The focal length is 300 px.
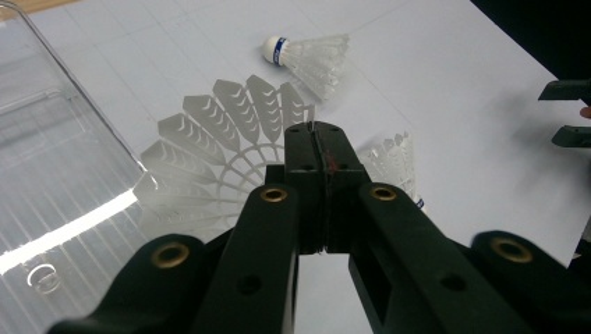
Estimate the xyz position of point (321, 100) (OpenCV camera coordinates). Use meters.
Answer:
(0.025, -0.067, 0.305)

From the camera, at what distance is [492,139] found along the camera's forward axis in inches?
13.90

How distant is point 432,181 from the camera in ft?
0.997

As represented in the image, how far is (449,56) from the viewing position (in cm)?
39.4

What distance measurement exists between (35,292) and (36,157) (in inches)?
3.59

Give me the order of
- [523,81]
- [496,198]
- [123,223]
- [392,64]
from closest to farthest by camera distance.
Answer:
[123,223]
[496,198]
[392,64]
[523,81]

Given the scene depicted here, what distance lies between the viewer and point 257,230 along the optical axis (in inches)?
2.63

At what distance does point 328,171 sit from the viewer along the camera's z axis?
0.089 m

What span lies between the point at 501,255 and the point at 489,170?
32.3 cm

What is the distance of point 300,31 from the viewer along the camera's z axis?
0.337 m

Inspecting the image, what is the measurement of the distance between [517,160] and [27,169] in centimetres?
46.7

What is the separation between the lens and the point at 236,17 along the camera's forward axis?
318 millimetres

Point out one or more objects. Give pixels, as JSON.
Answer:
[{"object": "clear tray", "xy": [56, 160]}]

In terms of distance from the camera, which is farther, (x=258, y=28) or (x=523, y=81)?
(x=523, y=81)

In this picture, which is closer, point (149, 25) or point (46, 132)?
point (46, 132)

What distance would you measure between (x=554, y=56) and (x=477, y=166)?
0.309 m

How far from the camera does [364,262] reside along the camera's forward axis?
0.269 feet

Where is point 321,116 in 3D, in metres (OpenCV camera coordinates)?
(0.025, -0.050, 0.298)
